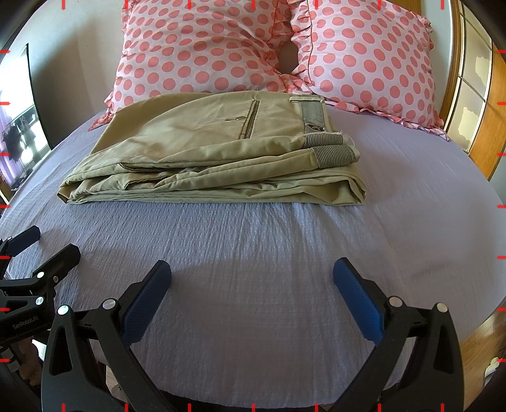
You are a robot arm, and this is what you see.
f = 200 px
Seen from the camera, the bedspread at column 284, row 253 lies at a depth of 12.2 centimeters.
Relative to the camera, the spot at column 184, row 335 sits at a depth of 8.6 centimeters.
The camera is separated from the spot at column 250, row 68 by 33.8 centimeters.
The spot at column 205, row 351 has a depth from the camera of 8.1 centimeters.
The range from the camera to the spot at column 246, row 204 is 15.5 centimeters.
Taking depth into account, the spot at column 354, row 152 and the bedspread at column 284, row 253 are 9.6 centimeters apart.
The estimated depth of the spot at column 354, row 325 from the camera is 8.6 centimeters.
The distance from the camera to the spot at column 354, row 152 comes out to 13.7 centimeters.
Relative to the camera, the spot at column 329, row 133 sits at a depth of 14.4 centimeters.
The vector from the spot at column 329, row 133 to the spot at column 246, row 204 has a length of 9.0 centimeters.
